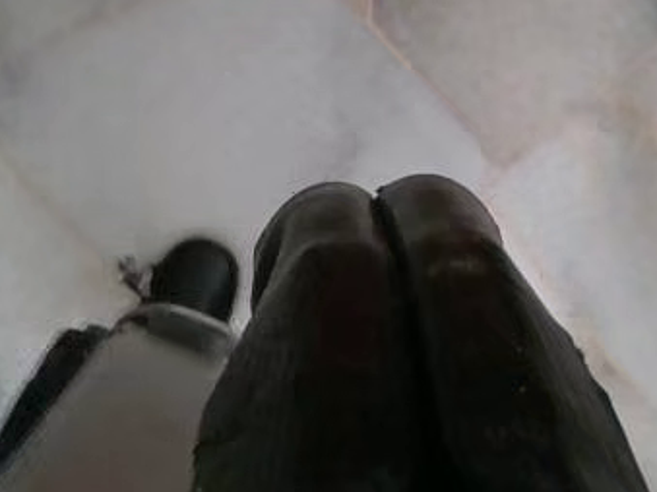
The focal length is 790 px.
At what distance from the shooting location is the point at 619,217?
659mm

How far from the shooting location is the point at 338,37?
61.8cm

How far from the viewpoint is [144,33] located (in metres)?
0.61

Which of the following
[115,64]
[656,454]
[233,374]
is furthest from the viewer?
[656,454]

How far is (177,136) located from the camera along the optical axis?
0.62 m

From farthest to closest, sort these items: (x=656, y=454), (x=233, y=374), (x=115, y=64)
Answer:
(x=656, y=454) > (x=115, y=64) > (x=233, y=374)

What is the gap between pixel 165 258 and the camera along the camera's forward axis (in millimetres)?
639

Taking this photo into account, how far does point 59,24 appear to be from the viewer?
0.60 metres

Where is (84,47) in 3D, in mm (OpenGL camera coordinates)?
(-194, 158, -608)

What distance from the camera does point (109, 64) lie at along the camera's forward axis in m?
0.61

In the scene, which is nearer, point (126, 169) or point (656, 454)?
point (126, 169)

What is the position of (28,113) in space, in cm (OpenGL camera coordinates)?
(-23.8, 10.6, -61.5)

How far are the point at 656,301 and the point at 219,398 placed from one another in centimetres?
67.3

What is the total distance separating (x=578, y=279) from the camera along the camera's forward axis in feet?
2.18

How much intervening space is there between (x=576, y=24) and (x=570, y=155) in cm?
11.1

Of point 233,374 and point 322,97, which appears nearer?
point 233,374

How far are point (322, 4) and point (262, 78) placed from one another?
0.253ft

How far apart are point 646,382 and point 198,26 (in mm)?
486

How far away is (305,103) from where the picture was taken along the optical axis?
24.64 inches

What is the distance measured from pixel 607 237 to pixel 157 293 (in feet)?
1.24

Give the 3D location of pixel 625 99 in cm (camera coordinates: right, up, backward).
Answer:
(25.1, 12.4, -64.3)

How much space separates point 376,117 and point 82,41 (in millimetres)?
242

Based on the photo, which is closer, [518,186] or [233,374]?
[233,374]
